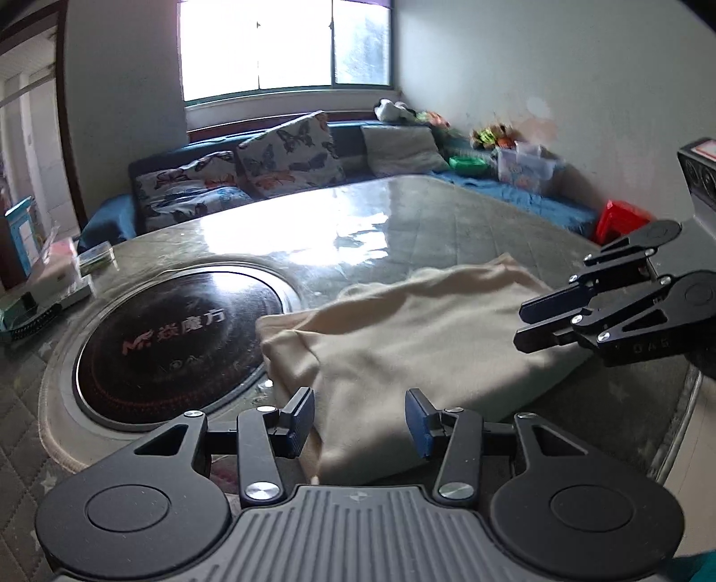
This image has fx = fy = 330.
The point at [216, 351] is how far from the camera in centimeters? 26.6
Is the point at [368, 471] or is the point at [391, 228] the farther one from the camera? point at [391, 228]
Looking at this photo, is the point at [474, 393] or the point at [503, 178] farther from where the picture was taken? point at [503, 178]
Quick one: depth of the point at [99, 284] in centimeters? 36.4
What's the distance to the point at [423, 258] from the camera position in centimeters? 38.7
